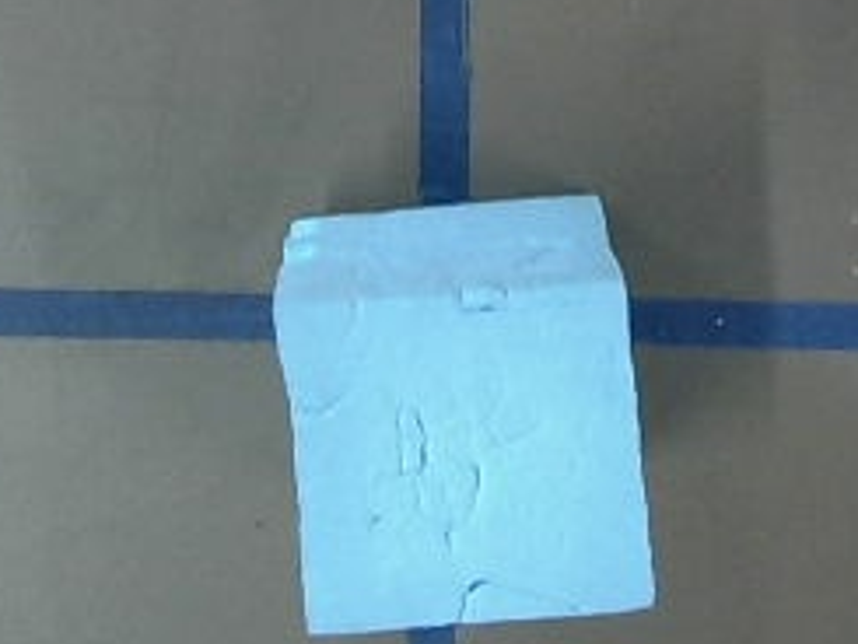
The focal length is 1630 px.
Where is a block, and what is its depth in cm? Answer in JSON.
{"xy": [457, 341], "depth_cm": 26.4}
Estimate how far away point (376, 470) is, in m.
0.268
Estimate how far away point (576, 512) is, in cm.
27.0
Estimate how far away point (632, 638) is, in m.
0.339
